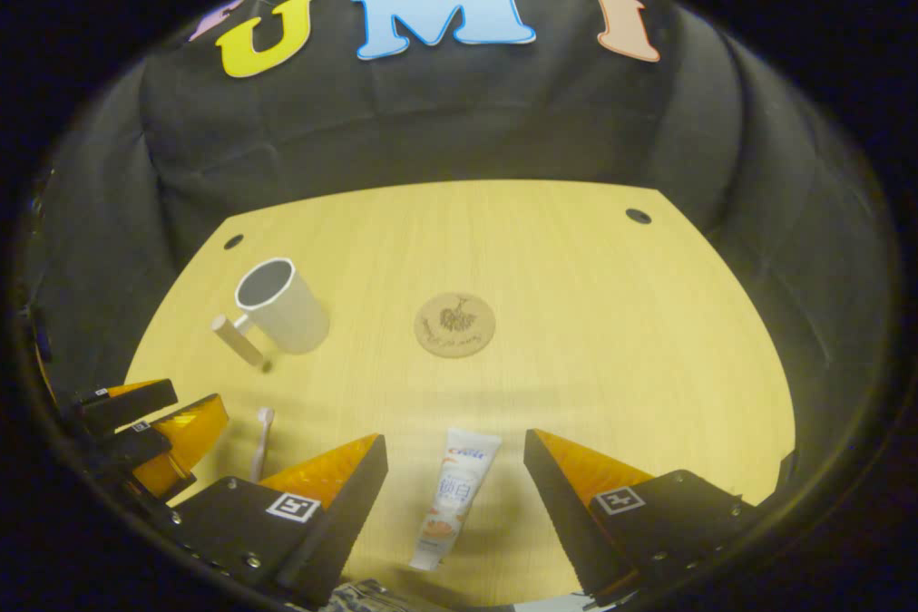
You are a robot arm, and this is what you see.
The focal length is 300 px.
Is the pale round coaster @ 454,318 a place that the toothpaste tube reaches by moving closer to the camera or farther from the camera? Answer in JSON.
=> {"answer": "farther"}
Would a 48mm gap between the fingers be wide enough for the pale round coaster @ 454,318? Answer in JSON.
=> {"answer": false}
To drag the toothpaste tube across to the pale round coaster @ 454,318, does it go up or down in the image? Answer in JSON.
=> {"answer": "up"}
